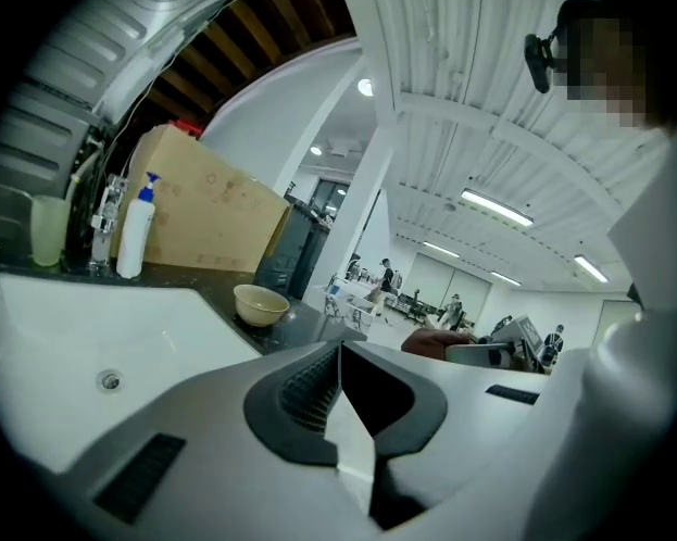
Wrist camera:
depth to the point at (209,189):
0.350 meters.
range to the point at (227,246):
0.501 meters.
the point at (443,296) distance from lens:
4.058 meters.
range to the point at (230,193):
0.415 meters.
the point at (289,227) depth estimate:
1.186 meters.
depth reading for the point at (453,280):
4.043 meters.
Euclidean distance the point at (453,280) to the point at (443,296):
0.516 meters.
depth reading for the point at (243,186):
0.440 meters.
